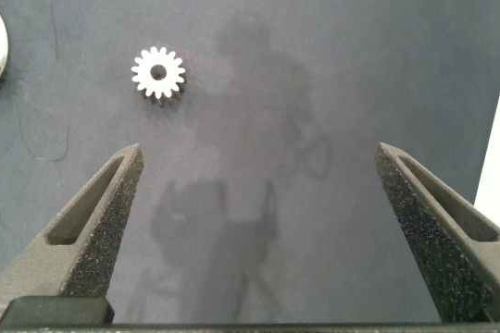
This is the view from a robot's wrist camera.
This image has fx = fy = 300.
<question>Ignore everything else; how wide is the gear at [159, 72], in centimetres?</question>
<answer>Something like 4.9 cm.</answer>
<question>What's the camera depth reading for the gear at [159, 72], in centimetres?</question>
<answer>About 30.1 cm from the camera.</answer>
